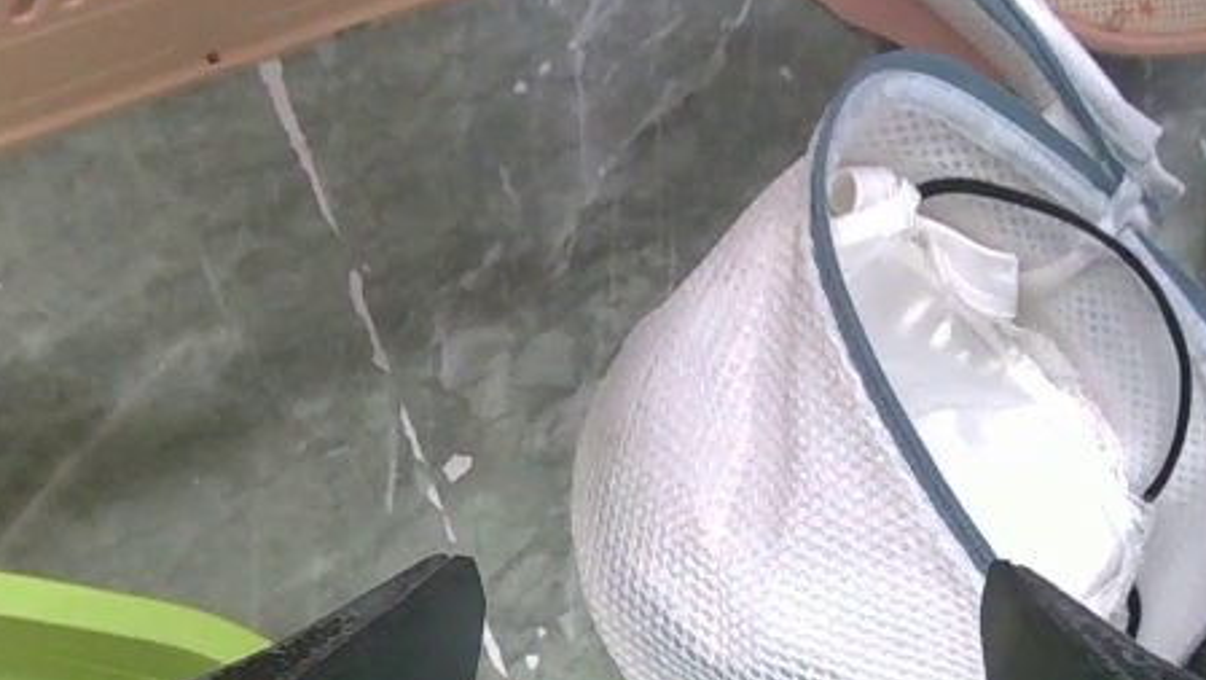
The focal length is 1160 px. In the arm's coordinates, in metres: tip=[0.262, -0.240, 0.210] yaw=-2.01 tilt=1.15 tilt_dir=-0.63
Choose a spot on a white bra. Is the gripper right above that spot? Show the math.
White bra: at (995, 401)
Spot straight below the gripper: (475, 653)
Error right in the picture: about 0.113 m
Error up in the picture: about 0.064 m
Picture right, in the arm's axes = (cos(yaw), sin(yaw)) = (cos(-2.01), sin(-2.01)) = (-0.425, -0.905)
Picture up, in the arm's axes = (-sin(yaw), cos(yaw)) = (0.905, -0.425)
Move = error right * picture right + error up * picture up = 0.113 * (-0.425, -0.905) + 0.064 * (0.905, -0.425) = (0.010, -0.129) m
New position = tip + move = (0.262, -0.240) + (0.010, -0.129) = (0.272, -0.369) m
Distance to move = sqrt(0.010^2 + (-0.129)^2) = 0.129 m
Lined up (within 0.02 m)? 0.129 >= 0.02, so no
